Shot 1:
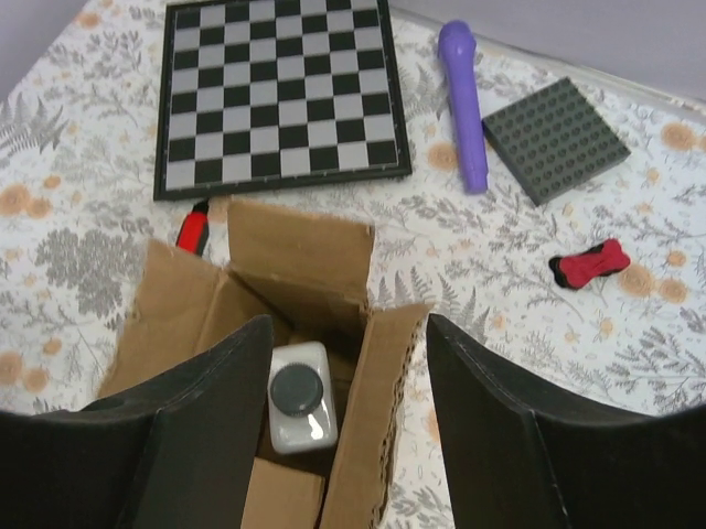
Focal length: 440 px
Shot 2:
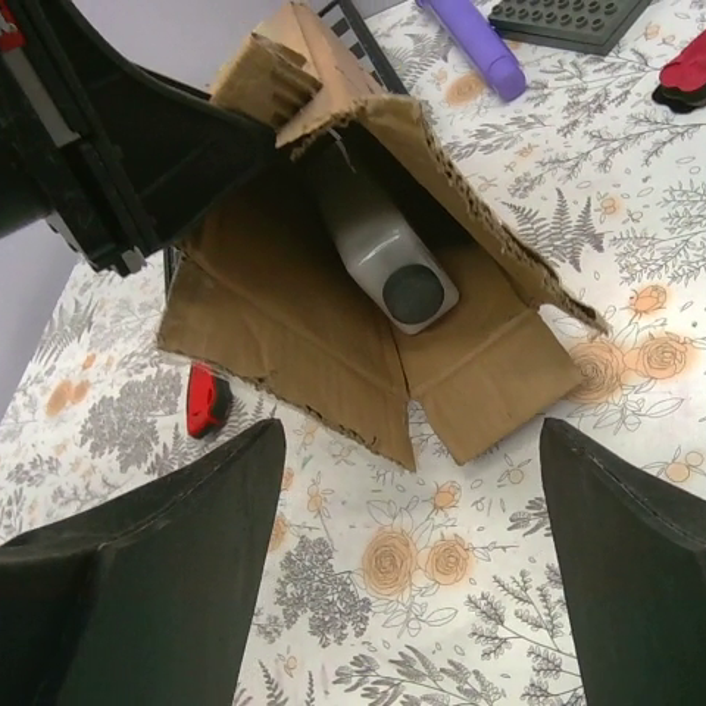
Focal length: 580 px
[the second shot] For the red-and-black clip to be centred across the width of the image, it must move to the left.
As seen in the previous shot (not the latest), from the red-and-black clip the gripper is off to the right.
